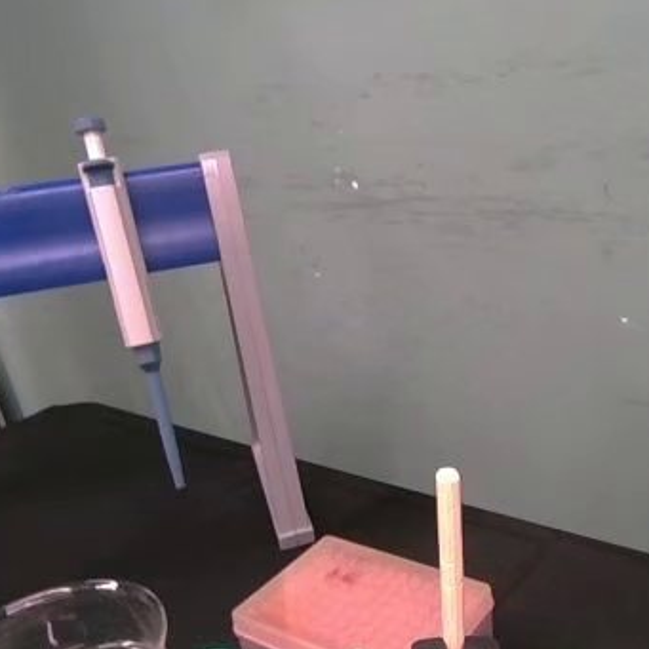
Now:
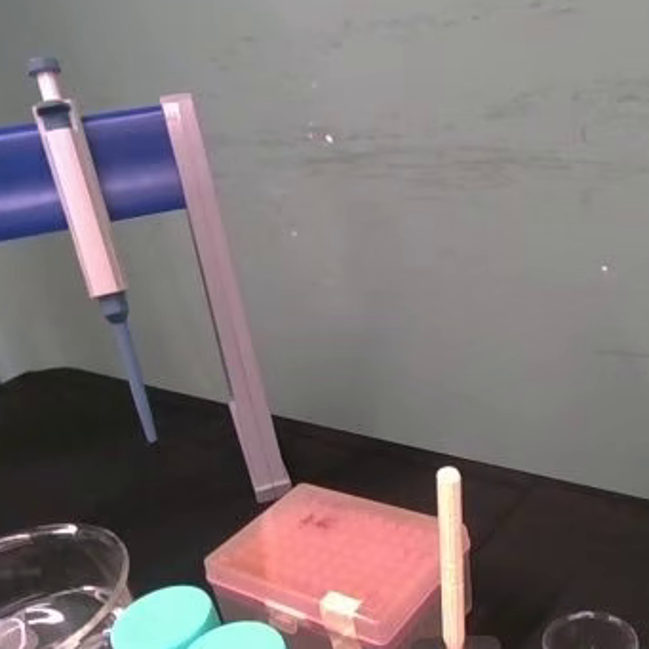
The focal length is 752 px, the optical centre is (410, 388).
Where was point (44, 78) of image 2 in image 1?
[90, 137]
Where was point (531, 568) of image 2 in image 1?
[552, 626]
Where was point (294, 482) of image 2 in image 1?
[318, 532]
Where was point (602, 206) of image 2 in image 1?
[623, 259]
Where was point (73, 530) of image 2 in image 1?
[114, 586]
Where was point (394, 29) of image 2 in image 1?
[422, 83]
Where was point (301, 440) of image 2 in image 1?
[324, 486]
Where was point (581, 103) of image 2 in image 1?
[604, 160]
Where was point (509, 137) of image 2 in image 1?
[532, 190]
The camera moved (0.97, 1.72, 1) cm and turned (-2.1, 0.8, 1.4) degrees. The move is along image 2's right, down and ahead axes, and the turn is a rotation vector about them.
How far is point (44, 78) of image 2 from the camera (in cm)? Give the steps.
Same point in image 1: (90, 137)
Lens distortion: small
Without the rotation = (90, 137) rotated by (2.1, -0.8, -1.4) degrees = (67, 113)
Shift in y = 113 - 78 = 35 px
Pixels from centre = 113 - 388 = -275 px
Depth = (focal length * move down - pixels from centre * move ahead) / shift = (752 * 1.72 - (-275) * 1) / 35 = (1293.44 - (-275)) / 35 = 1568.44 / 35 = 44.8 cm
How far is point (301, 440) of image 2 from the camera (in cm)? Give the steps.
Same point in image 1: (324, 486)
Lens distortion: small
Without the rotation = (324, 486) rotated by (2.1, -0.8, -1.4) degrees = (316, 460)
Shift in y = 460 - 440 = 20 px
Pixels from centre = 460 - 388 = 72 px
Depth = (focal length * move down - pixels from centre * move ahead) / shift = (752 * 1.72 - 72 * 1) / 20 = (1293.44 - 72) / 20 = 1221.44 / 20 = 61.1 cm
